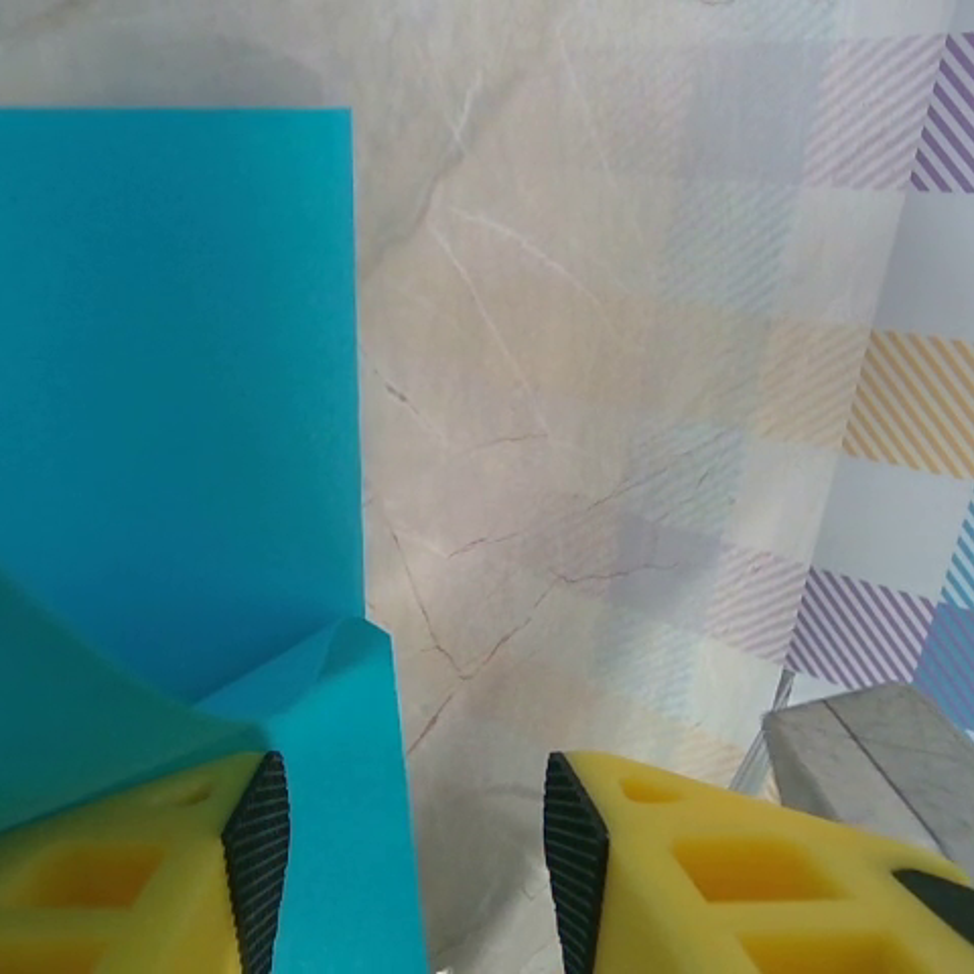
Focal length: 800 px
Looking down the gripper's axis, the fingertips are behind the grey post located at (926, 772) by 1.2 centimetres.
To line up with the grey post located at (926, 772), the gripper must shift right.
